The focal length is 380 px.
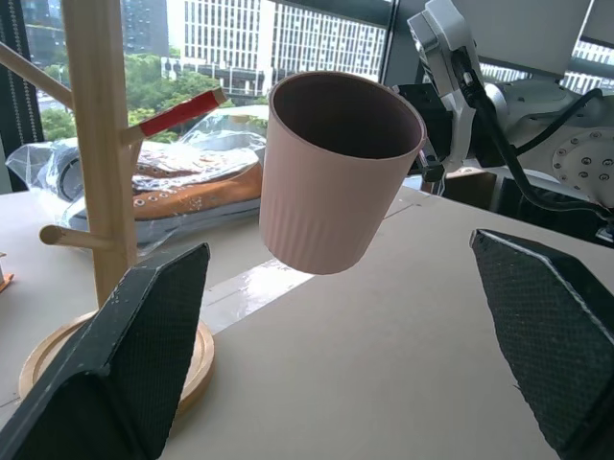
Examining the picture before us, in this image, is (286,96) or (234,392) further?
(234,392)

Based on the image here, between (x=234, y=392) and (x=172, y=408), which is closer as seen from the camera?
(x=172, y=408)

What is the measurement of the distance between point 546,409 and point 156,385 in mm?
73

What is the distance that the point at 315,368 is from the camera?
0.961 feet

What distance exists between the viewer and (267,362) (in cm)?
29.2

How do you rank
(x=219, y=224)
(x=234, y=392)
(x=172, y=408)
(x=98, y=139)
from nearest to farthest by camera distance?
(x=172, y=408) → (x=98, y=139) → (x=234, y=392) → (x=219, y=224)

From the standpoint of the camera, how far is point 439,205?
29.42 inches

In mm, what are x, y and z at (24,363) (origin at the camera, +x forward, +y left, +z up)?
(262, 197, -93)

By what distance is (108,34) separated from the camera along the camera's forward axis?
175 mm

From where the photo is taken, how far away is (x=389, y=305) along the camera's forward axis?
38.8 centimetres

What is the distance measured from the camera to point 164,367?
7.1 centimetres

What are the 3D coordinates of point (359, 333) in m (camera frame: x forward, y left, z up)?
(0.341, -0.047, -0.092)

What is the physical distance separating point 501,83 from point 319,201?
20.8 cm

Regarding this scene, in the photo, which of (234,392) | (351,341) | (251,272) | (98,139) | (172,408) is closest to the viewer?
(172,408)

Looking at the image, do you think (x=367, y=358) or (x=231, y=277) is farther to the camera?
(x=231, y=277)

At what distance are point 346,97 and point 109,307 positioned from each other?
179 millimetres

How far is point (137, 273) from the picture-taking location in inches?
2.86

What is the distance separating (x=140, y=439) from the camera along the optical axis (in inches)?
2.49

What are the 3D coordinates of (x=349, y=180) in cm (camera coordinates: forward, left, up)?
(17.2, -1.9, 2.3)

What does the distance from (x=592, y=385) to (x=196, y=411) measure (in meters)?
0.237

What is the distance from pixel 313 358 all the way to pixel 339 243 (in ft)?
0.452

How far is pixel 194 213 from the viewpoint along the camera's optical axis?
0.492 metres

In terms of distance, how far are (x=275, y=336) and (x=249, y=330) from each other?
24 mm
